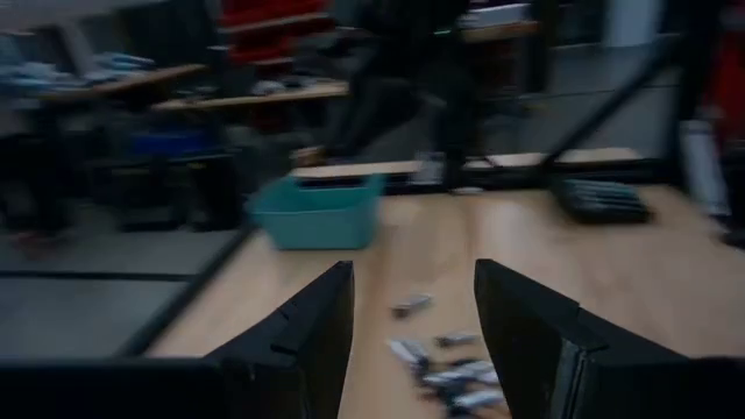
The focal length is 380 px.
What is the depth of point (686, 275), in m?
0.441
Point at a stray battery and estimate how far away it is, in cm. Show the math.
Location: (420, 300)
Edge pixels: (394, 314), (430, 295)
Size in pixels = sqrt((430 - 394)**2 + (314 - 295)**2) = 41 px
True size ~ 5.2 cm
Distance = focal length * true size / size in pixels = 380 * 5.2 / 41 = 48.2 cm
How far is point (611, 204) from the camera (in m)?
0.562
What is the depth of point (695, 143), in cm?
57.3
